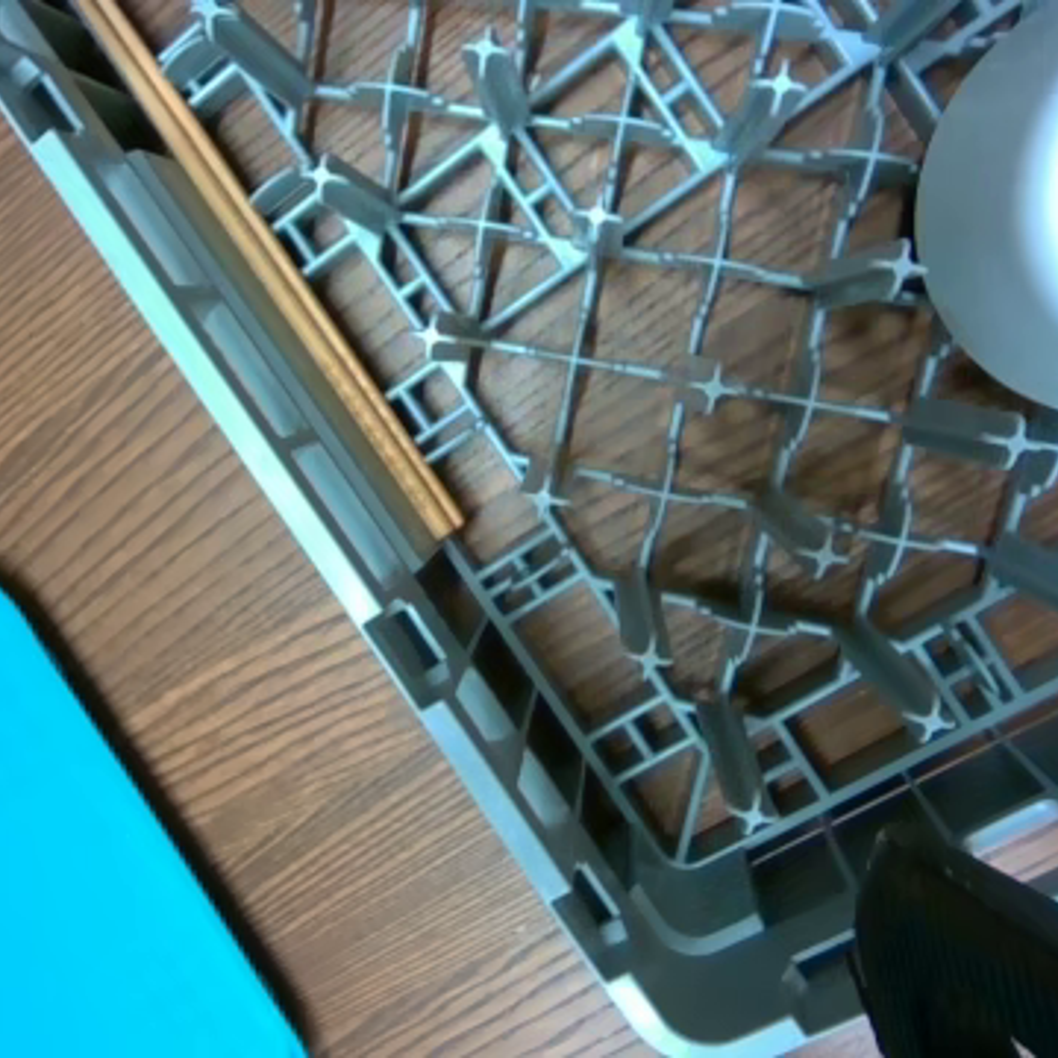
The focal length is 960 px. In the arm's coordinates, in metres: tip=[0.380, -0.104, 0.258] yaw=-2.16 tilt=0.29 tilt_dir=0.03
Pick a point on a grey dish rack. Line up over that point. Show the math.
Grey dish rack: pixel (697, 906)
Where the gripper would land: (528, 486)
Offset right in the picture ≈ 0.062 m
Offset up in the picture ≈ -0.134 m
Picture right, in the arm's axes = (cos(yaw), sin(yaw)) = (cos(-2.16), sin(-2.16)) = (-0.556, -0.831)
Picture up, in the arm's axes = (-sin(yaw), cos(yaw)) = (0.831, -0.556)
Move = offset right × picture right + offset up × picture up = 0.062 × (-0.556, -0.831) + (-0.134) × (0.831, -0.556) = (-0.146, 0.023) m
Goal = tip + move = (0.380, -0.104) + (-0.146, 0.023) = (0.234, -0.081) m
Distance to move = √((-0.146)² + 0.023²) = 0.148 m
Lined up to begin with (within 0.02 m)? 0.148 ≥ 0.02, so no
